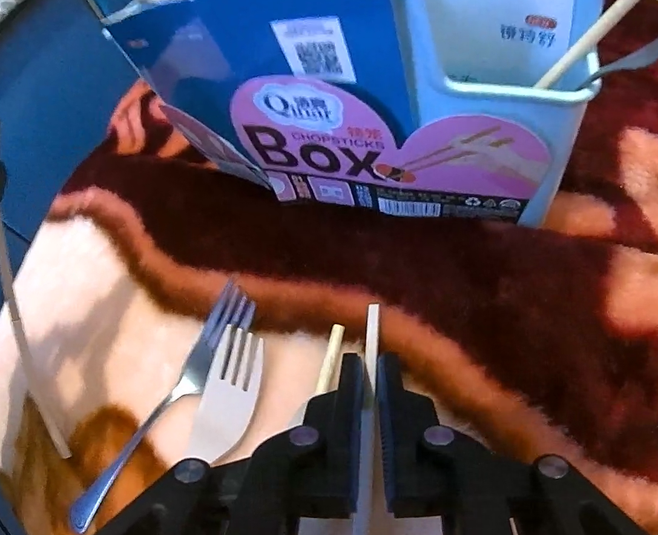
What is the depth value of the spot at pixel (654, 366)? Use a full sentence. The picture puts the spot at pixel (654, 366) at a depth of 9.6 cm.
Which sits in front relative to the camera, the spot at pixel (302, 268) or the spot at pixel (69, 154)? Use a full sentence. Comparing the spot at pixel (302, 268) and the spot at pixel (69, 154), the smaller distance from the camera belongs to the spot at pixel (302, 268).
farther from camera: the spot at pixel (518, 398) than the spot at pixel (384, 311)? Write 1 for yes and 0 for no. 0
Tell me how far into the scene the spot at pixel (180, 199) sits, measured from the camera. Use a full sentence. In this image, the depth of the spot at pixel (180, 199) is roughly 20.2 cm.
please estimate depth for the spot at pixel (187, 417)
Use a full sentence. The distance between the lens and the spot at pixel (187, 417) is 14.5 cm.
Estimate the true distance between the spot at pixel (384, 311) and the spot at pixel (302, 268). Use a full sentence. The distance separating the spot at pixel (384, 311) and the spot at pixel (302, 268) is roughly 4.0 cm.
